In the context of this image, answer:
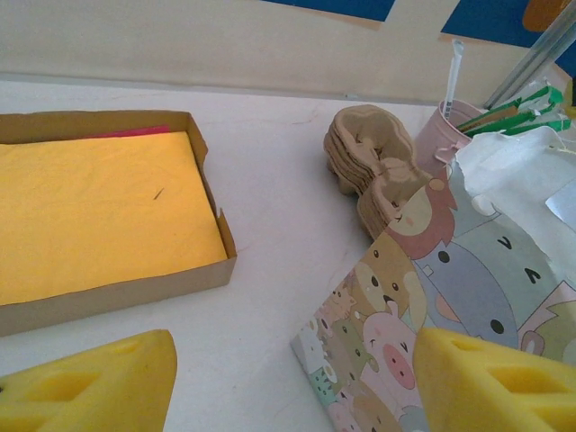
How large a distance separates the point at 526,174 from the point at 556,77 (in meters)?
0.763

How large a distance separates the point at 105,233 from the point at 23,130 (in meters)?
0.141

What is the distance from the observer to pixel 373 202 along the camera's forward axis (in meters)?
0.406

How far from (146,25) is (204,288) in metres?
0.374

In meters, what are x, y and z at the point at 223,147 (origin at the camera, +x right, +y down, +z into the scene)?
(-0.089, -0.094, 0.488)

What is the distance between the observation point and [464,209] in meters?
0.150

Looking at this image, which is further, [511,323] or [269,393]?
[269,393]

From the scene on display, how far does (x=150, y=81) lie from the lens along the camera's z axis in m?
0.547

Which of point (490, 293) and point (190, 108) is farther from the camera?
point (190, 108)

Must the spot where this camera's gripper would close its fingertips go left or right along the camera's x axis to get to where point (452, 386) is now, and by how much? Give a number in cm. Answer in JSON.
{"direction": "right", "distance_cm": 3.3}

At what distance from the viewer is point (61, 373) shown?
71 mm

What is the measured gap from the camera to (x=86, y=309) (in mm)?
300

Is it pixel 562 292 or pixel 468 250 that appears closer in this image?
pixel 562 292

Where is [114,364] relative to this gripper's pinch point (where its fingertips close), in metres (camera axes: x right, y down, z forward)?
(-0.037, -0.004, -0.022)

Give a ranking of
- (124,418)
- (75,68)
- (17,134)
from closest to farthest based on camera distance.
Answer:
(124,418), (17,134), (75,68)

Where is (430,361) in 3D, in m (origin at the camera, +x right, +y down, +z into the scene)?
(0.034, 0.035, 0.083)

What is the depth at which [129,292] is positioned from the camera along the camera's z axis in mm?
302

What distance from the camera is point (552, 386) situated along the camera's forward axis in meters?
0.065

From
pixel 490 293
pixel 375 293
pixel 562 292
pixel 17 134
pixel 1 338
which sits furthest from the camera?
pixel 17 134

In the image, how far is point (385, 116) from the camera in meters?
0.486

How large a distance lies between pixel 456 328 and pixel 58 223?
350 millimetres

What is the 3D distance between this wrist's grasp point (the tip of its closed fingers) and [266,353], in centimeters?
27.0

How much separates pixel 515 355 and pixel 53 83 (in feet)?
1.936

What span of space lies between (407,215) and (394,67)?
588 millimetres

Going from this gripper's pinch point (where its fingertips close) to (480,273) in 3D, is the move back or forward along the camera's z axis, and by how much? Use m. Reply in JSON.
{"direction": "forward", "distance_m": 0.058}

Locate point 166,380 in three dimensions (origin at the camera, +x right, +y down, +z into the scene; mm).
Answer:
(-31, 41, 88)

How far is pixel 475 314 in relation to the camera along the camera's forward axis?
0.516ft
